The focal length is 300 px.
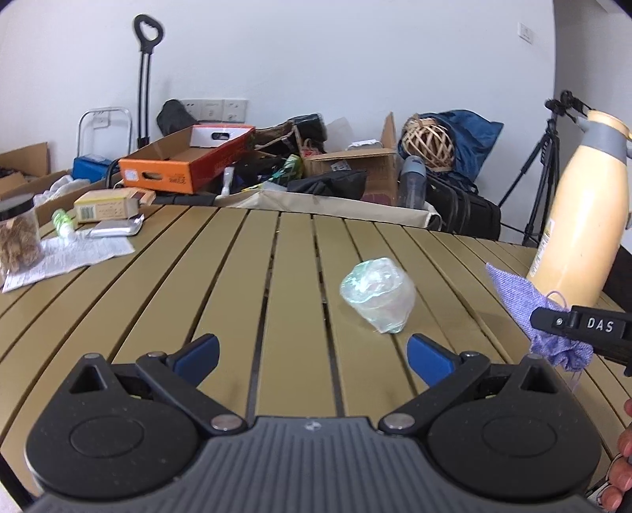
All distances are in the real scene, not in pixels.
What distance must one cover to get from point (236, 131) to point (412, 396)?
0.844 metres

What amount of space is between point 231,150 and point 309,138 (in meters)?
0.283

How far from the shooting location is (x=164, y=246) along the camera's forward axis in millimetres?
375

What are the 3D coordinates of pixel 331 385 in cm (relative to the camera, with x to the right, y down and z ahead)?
(1.3, 9.0, 20.5)

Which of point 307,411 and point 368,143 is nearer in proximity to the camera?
point 307,411

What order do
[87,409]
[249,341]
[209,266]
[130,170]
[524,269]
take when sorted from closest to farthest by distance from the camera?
[87,409], [249,341], [209,266], [524,269], [130,170]

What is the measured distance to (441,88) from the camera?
94.0cm

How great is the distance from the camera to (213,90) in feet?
3.006

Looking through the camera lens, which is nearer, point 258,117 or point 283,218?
point 283,218

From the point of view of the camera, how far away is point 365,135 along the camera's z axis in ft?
3.348

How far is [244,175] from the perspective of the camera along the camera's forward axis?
26.38 inches

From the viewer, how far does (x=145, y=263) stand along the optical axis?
1.081 ft

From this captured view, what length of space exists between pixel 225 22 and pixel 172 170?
0.745 meters

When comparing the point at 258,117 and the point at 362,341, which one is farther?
the point at 258,117

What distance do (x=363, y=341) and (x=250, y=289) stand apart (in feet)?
0.430

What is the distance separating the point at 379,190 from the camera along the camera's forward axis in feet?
2.332

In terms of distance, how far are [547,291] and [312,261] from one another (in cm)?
36.4

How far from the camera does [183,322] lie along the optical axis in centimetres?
24.5

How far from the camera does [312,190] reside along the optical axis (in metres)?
0.588

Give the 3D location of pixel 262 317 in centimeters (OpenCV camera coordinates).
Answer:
(-4.8, 5.1, 27.3)

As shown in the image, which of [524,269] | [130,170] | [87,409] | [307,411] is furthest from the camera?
[130,170]

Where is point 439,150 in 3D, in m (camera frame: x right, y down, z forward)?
(0.431, -0.390, 0.899)
